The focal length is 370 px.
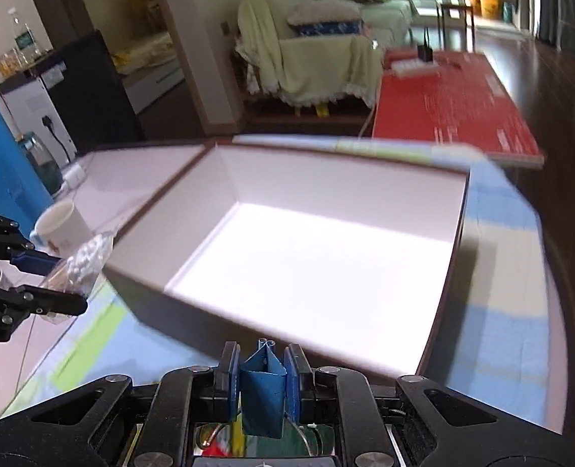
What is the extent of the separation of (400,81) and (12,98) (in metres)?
1.30

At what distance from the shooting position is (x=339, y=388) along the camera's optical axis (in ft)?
0.27

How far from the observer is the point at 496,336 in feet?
1.16

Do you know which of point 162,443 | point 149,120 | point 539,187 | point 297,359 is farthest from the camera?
point 149,120

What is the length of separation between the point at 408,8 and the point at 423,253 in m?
3.85

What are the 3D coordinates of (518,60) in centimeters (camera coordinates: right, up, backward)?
(226.5, 171.9, -290.0)

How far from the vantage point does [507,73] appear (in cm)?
266.5

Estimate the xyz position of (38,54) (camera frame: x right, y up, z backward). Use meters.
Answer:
(-0.847, 0.656, -1.006)

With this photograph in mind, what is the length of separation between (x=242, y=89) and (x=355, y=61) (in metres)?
0.73

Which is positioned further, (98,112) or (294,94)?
(294,94)

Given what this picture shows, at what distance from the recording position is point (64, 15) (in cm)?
212.7

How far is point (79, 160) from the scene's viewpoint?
0.93 metres

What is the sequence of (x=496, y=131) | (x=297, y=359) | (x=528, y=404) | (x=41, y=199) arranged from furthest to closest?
(x=496, y=131), (x=41, y=199), (x=528, y=404), (x=297, y=359)

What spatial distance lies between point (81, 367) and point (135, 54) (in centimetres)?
395.4

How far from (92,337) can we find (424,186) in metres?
0.46

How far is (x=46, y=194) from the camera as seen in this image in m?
0.67

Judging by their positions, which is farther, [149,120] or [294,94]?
[149,120]

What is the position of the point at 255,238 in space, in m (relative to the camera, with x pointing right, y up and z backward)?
(-0.045, -0.007, -0.535)

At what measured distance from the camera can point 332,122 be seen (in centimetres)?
222.3

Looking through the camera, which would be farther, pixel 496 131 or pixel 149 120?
pixel 149 120

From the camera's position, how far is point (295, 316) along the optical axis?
0.42m

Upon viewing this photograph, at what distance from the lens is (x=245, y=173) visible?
549mm

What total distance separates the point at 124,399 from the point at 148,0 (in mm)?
4792
